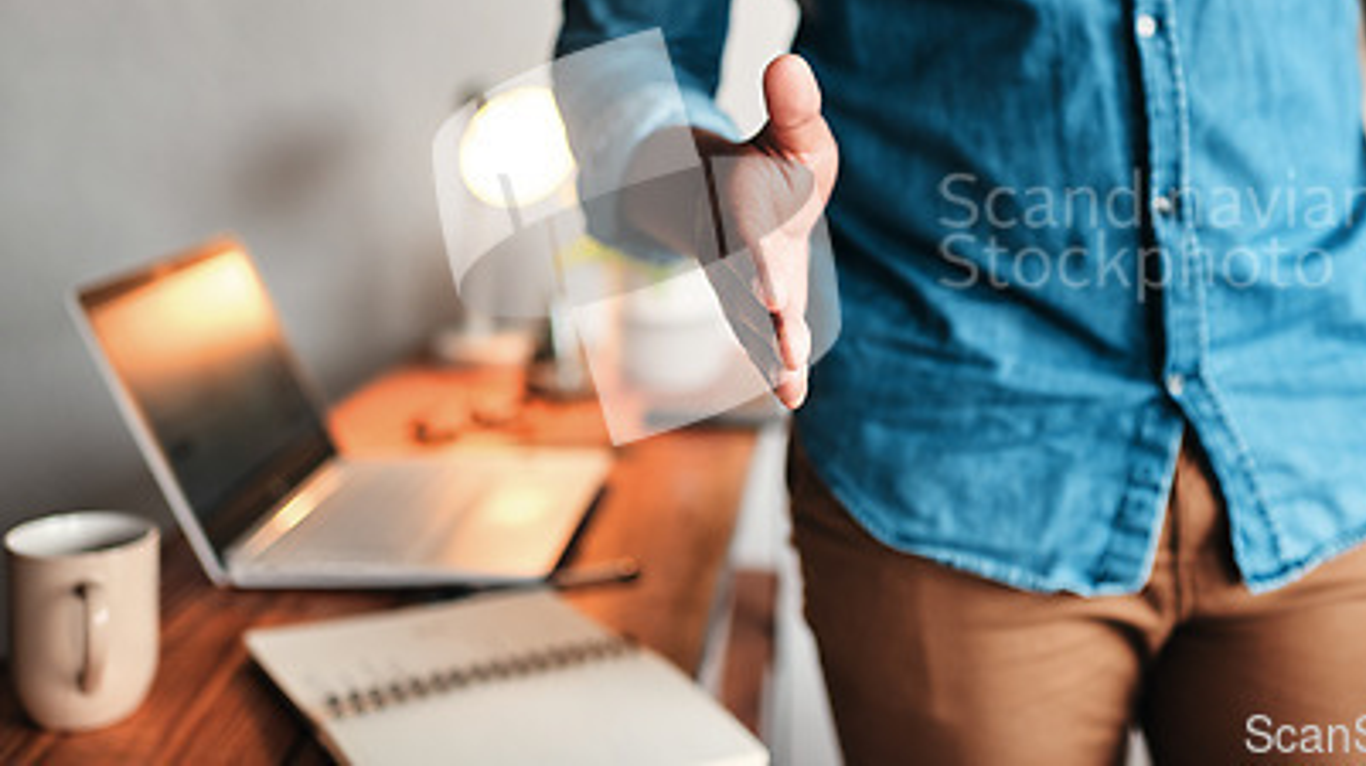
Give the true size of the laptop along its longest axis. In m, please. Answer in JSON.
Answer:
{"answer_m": 0.4}
